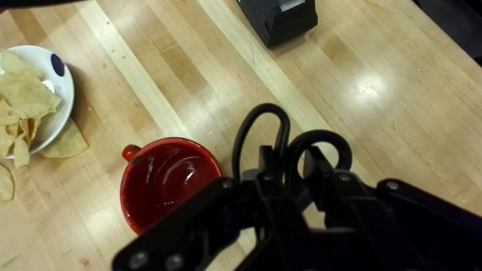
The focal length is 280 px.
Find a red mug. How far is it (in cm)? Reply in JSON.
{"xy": [173, 166], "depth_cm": 29.7}
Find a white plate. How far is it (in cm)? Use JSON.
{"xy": [34, 55], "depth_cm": 34.1}
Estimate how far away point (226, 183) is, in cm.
11.7
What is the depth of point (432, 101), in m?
0.310
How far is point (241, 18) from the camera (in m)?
0.350
